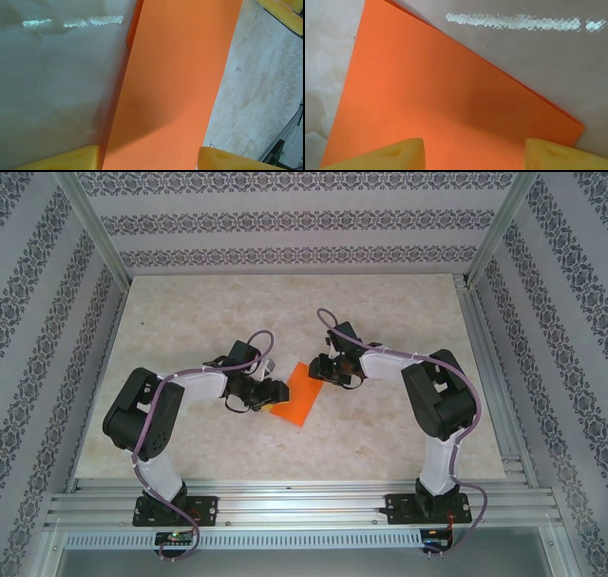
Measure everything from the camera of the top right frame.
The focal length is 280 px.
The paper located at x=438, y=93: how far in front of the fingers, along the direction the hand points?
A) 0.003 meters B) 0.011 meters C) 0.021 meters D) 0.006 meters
C)
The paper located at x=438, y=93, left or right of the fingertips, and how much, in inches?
0.6 inches left
